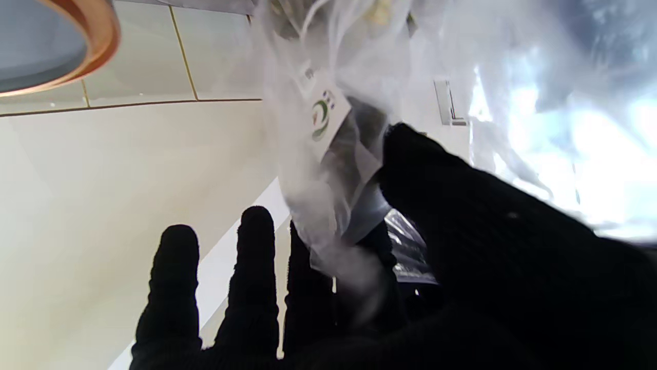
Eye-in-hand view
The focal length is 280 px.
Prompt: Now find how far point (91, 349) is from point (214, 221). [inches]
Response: roughly 6.9 in

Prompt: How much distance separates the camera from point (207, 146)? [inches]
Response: Roughly 14.5 in.

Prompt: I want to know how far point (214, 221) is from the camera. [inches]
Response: 14.1 in or so.

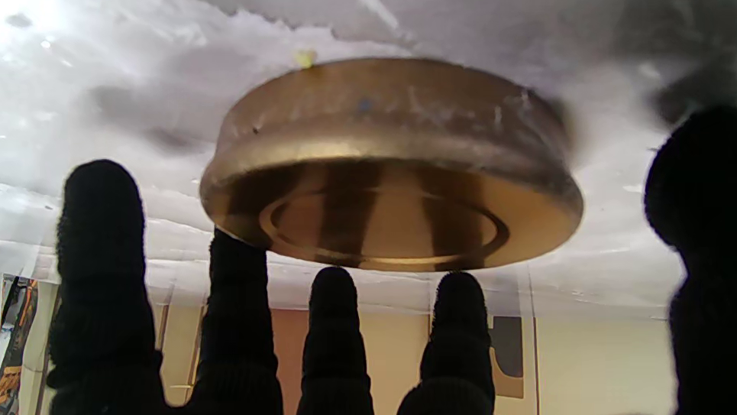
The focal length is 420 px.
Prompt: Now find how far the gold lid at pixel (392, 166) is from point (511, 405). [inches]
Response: roughly 15.5 in

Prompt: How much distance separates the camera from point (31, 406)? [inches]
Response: Roughly 22.1 in.

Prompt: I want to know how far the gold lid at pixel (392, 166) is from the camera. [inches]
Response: 2.7 in or so.

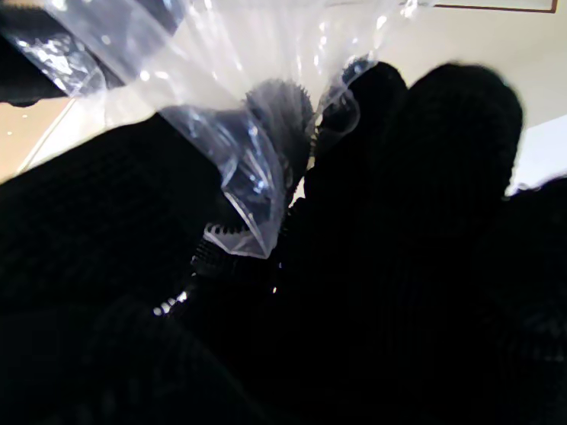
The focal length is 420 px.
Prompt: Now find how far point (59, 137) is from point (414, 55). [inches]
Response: roughly 16.6 in

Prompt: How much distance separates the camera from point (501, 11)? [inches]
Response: Roughly 13.5 in.

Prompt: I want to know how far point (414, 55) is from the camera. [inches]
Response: 14.5 in or so.

